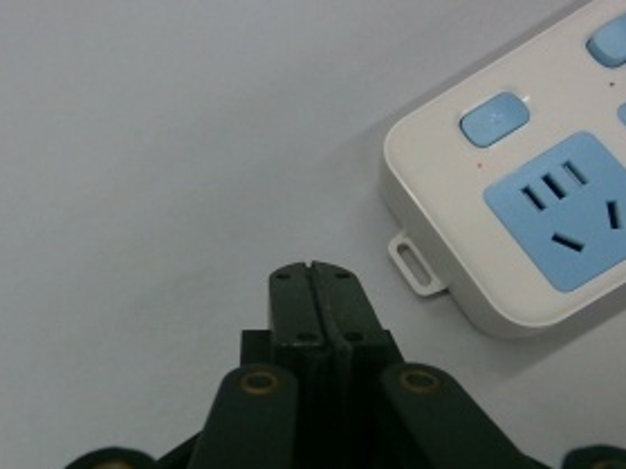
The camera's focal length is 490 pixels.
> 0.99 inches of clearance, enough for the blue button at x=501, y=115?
yep
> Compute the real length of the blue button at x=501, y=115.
0.7 inches
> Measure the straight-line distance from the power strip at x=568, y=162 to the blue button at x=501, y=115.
0.9 inches
